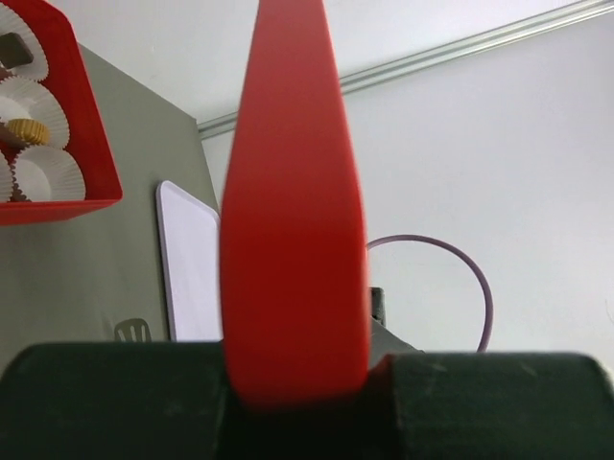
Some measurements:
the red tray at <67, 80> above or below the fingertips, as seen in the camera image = above
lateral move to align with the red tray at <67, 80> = left by 10 in
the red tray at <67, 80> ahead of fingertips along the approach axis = 11 in
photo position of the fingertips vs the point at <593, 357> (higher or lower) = higher
